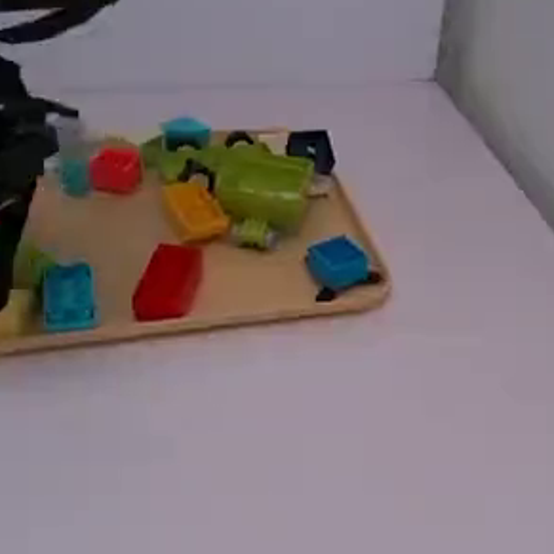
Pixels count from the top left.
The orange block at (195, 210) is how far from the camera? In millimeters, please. 570 mm
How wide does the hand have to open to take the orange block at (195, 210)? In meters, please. 0.039 m
